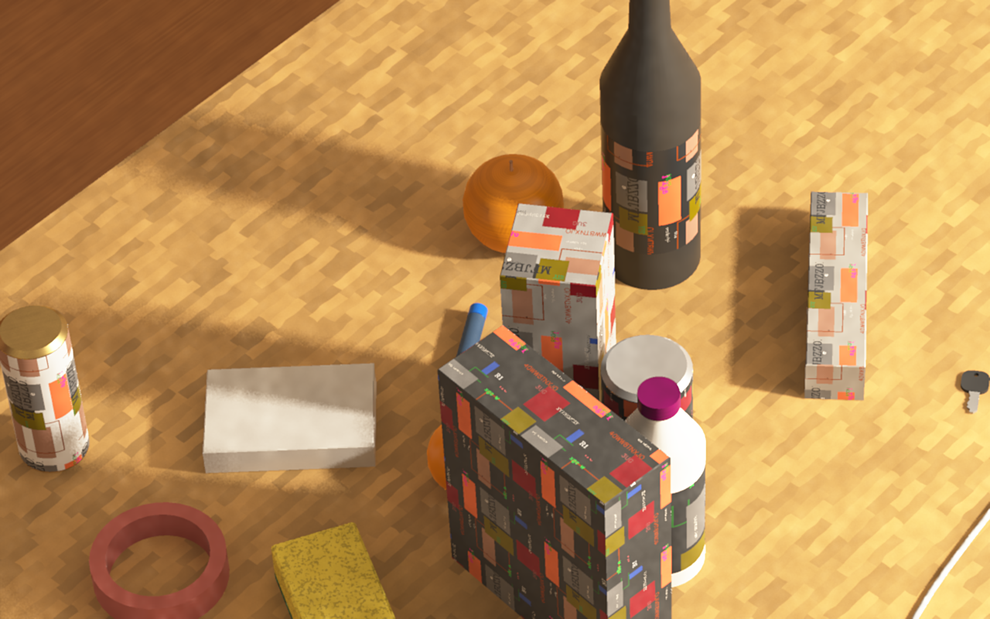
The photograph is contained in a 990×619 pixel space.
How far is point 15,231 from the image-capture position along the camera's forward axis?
381.0cm

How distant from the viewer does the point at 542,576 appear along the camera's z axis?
2.466 meters

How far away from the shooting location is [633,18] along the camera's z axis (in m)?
2.577

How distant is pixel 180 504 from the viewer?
8.480ft

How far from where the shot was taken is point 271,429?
2632mm

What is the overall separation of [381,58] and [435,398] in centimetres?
38.4

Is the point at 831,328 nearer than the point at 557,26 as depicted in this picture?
Yes

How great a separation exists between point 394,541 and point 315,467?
0.093 metres

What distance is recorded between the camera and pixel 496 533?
2489 millimetres

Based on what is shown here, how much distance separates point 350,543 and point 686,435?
263 mm

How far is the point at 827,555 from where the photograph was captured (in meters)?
2.559

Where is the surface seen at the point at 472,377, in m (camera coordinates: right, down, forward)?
(-0.015, 0.046, 2.415)

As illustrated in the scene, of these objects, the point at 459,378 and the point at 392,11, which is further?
the point at 392,11

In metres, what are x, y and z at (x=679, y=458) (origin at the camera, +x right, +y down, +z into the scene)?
(0.128, 0.103, 2.454)

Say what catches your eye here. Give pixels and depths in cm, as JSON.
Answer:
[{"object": "can", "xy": [42, 388], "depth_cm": 257.0}]

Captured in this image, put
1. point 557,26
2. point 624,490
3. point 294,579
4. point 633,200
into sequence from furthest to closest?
point 557,26 > point 633,200 > point 294,579 > point 624,490

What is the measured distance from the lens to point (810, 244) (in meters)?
2.719

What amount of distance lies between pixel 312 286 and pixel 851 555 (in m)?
0.491
